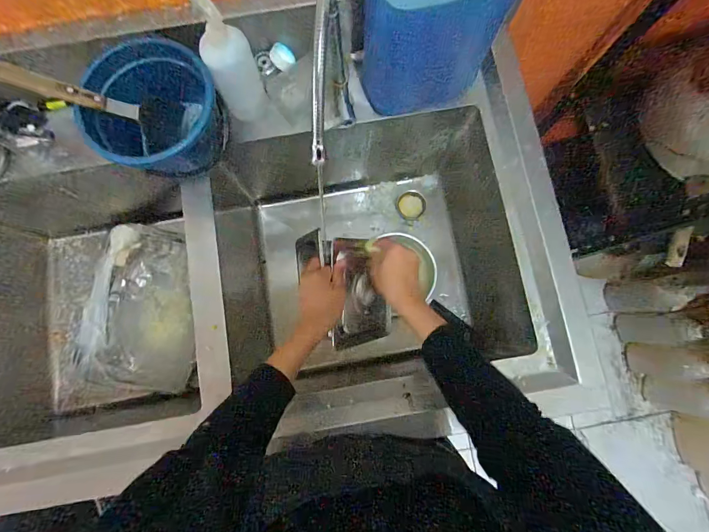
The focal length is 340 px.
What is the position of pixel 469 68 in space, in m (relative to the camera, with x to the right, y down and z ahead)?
(0.196, -0.337, 0.589)

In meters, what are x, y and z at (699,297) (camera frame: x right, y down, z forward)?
(1.053, 0.095, 1.053)

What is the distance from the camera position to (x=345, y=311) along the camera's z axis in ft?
1.79

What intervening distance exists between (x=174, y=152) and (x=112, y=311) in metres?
0.48

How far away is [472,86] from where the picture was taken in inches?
23.91

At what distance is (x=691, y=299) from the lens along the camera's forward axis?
1.08 metres

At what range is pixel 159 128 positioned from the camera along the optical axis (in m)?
0.56

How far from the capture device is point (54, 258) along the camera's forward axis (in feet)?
2.79

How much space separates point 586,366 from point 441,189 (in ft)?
3.55

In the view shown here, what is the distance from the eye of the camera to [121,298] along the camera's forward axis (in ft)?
2.78

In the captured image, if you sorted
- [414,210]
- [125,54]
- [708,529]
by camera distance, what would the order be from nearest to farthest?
[125,54] → [414,210] → [708,529]

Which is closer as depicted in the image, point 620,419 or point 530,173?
point 530,173

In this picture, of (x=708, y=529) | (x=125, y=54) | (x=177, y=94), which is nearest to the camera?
(x=125, y=54)

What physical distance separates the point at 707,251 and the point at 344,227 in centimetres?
106.9

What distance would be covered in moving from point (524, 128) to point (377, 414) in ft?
1.74

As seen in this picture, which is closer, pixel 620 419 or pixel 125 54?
pixel 125 54

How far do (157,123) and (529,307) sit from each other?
2.198ft

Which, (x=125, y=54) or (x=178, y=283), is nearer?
(x=125, y=54)

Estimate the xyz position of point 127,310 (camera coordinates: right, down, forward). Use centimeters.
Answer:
(-55.9, 10.9, 84.8)

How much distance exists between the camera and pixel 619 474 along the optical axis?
1.32m

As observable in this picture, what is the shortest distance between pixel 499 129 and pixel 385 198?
0.34 meters

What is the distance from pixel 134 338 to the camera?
0.84m

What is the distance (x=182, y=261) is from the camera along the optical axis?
89.0 centimetres
